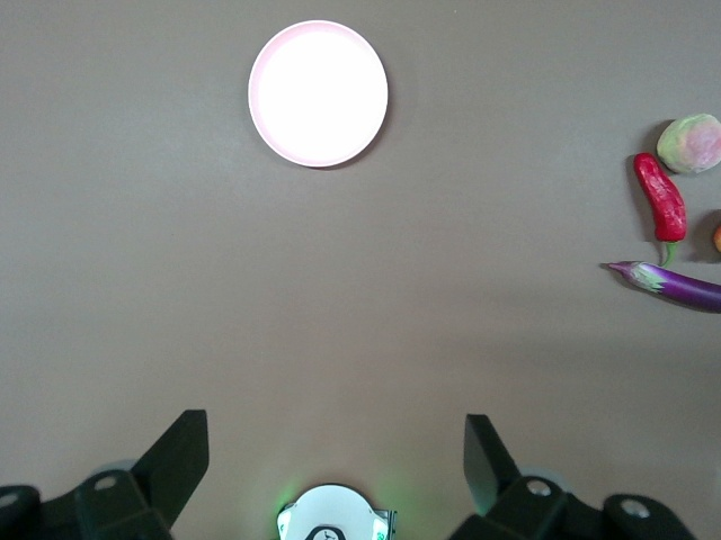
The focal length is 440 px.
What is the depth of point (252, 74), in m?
0.61
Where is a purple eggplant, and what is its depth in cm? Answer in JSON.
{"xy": [694, 293], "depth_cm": 62.2}
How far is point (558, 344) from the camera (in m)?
0.68
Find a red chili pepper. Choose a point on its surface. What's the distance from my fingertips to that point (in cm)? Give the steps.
Where the fingertips would meet: pixel (336, 439), depth: about 16.4 cm
Red chili pepper: pixel (661, 191), depth: about 61.4 cm
Ahead = object depth - fingertip depth = 61.4 - 16.4 = 45.0 cm
Right of the fingertips: about 43.3 cm
Down from the fingertips: about -18.0 cm
Straight-line distance = sqrt(ahead^2 + right^2 + down^2) = sqrt(45.0^2 + 43.3^2 + (-18.0)^2) = 65.0 cm
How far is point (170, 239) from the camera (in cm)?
68.4
